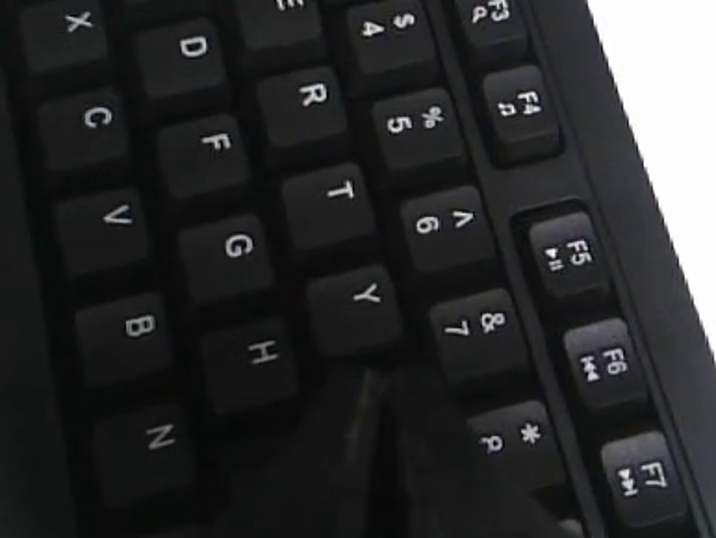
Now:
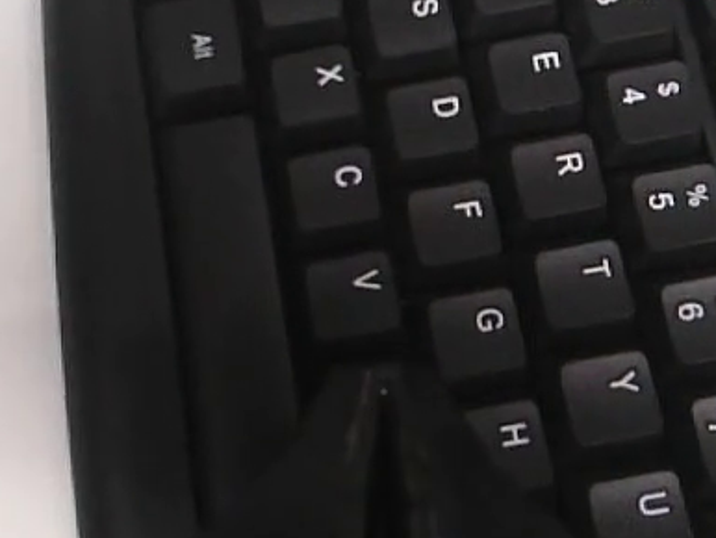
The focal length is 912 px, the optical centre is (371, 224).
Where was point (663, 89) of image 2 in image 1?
[399, 21]
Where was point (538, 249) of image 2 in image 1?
[284, 176]
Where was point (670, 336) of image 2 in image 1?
[409, 249]
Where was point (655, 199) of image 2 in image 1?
[394, 123]
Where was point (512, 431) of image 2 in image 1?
[261, 349]
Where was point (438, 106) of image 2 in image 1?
[186, 46]
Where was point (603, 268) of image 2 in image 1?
[346, 190]
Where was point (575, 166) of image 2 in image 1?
[319, 96]
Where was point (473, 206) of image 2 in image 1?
[222, 139]
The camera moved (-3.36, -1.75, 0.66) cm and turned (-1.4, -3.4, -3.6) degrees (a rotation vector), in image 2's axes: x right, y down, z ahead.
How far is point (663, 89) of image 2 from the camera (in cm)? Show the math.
Match in image 1: (399, 21)
Lens distortion: small
With the camera's turn undone = (399, 21) rotated by (1.4, 3.4, 3.6) degrees = (467, 1)
Parallax in x = 467 - 663 = -196 px
Pixels from centre = 467 - 371 = 96 px
Depth = (focal length × move right - pixels from centre × move ahead) / parallax = (912 × (-3.36) - 96 × 0.66) / (-196) = (-3064.32 - 63.36) / (-196) = -3127.68 / (-196) = 16.0 cm
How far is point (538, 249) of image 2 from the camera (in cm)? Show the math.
Match in image 1: (284, 176)
Lens distortion: small
With the camera's turn undone = (284, 176) rotated by (1.4, 3.4, 3.6) degrees = (342, 150)
Parallax in x = 342 - 538 = -196 px
Pixels from centre = 342 - 371 = -29 px
Depth = (focal length × move right - pixels from centre × move ahead) / parallax = (912 × (-3.36) - (-29) × 0.66) / (-196) = (-3064.32 - (-19.14)) / (-196) = -3045.18 / (-196) = 15.5 cm
